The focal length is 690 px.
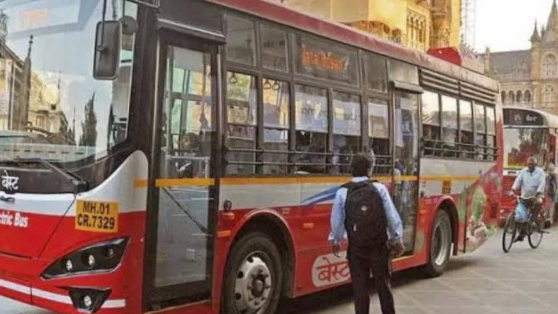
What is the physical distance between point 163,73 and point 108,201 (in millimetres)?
1069

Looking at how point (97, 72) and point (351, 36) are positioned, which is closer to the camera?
point (97, 72)

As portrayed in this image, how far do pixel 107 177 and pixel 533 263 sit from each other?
9.11 meters

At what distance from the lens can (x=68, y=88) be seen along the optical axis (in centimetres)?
519

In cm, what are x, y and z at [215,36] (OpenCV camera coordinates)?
(-53, -101, 577)

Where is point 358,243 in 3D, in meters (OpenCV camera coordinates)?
(0.70, 0.77, 6.10)

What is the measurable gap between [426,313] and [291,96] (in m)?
2.96

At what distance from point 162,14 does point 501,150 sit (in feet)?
27.6

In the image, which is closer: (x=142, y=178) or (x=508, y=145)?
(x=142, y=178)

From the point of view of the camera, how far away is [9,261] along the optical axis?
17.6ft

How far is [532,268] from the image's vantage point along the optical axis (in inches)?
449

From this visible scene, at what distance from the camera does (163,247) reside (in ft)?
17.4

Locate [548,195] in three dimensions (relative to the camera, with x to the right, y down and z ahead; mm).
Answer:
(7368, 1060, 19102)

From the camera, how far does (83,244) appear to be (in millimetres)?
4992

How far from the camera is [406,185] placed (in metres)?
8.88

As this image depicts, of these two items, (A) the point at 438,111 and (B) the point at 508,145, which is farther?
(B) the point at 508,145

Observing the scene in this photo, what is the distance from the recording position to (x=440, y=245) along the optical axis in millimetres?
10252

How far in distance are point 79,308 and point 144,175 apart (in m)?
1.08

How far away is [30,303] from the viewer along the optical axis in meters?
5.27

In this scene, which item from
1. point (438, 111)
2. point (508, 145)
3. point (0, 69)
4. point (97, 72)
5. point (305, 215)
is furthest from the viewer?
point (508, 145)

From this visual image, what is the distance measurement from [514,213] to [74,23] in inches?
432

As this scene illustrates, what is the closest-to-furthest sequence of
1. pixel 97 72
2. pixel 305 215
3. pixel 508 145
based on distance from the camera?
pixel 97 72
pixel 305 215
pixel 508 145

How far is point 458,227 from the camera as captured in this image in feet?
34.8
